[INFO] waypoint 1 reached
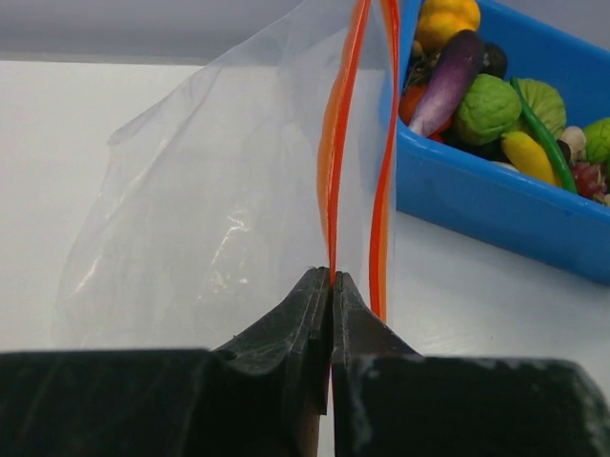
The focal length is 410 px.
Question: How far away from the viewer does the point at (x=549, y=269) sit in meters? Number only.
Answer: 0.454

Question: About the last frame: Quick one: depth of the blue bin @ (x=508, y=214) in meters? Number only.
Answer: 0.389

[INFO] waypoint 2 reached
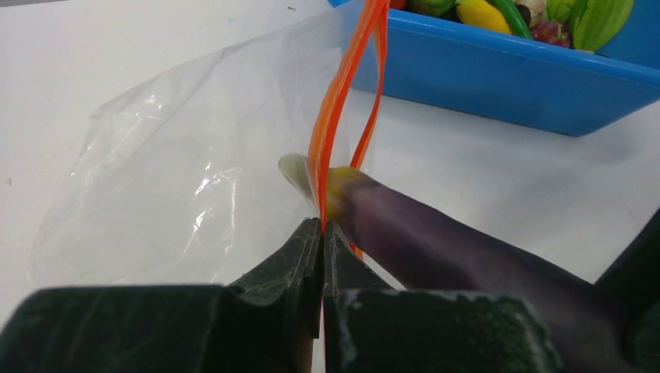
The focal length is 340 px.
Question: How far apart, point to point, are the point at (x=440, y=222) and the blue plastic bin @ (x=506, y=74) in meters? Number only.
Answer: 0.258

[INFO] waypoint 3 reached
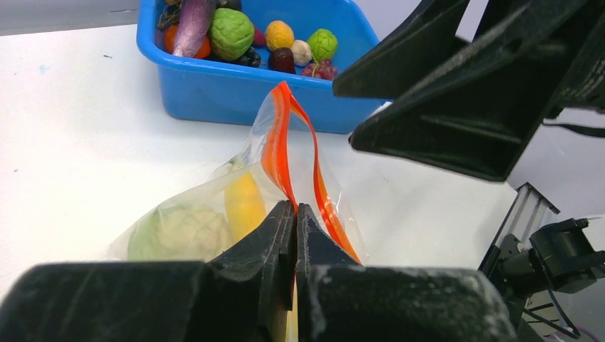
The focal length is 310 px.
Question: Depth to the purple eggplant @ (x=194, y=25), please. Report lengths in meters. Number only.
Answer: 0.407

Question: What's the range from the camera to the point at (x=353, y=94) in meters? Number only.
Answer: 0.228

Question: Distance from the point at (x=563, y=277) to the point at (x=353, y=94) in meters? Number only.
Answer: 0.436

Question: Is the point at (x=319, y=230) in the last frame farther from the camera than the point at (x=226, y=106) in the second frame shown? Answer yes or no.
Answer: no

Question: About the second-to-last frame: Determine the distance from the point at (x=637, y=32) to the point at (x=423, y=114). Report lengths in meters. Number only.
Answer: 0.278

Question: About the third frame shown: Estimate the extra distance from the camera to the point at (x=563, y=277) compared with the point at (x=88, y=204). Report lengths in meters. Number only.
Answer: 0.087

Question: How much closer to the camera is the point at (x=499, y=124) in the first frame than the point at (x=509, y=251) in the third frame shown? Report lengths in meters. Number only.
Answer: 0.138

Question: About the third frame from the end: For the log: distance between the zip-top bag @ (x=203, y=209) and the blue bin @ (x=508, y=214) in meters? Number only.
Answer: 0.291

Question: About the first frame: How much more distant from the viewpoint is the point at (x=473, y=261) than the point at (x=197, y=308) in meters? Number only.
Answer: 0.093

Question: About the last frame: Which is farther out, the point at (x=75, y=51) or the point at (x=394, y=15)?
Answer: point at (x=394, y=15)

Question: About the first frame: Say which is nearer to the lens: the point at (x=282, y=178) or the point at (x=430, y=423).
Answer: point at (x=430, y=423)

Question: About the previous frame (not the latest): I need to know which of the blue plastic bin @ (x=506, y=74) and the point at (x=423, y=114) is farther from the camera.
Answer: point at (x=423, y=114)

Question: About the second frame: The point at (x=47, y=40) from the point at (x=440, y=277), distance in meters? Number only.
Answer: 0.485

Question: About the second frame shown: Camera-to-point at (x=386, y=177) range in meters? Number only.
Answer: 0.363

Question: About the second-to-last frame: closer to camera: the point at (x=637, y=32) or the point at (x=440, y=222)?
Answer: point at (x=440, y=222)

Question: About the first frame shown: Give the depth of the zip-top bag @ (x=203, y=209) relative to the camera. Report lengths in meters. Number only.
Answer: 0.384

